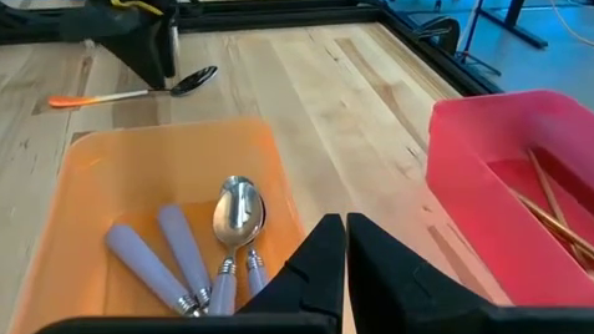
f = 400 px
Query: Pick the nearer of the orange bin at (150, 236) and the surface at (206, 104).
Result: orange bin at (150, 236)
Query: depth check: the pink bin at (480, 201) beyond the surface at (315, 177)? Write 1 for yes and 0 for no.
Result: 0
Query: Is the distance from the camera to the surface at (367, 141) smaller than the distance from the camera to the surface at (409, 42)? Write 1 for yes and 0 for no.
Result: 1
